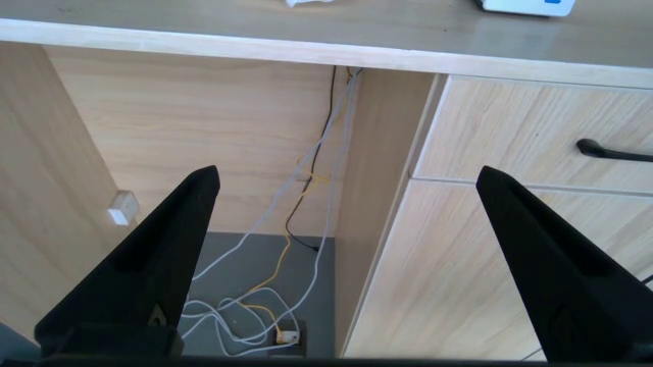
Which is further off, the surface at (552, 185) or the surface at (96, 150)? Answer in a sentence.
My answer is the surface at (96, 150).
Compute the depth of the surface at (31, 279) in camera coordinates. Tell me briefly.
Close to 806 mm.
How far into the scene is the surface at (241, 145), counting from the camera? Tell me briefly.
Roughly 973 mm from the viewpoint.
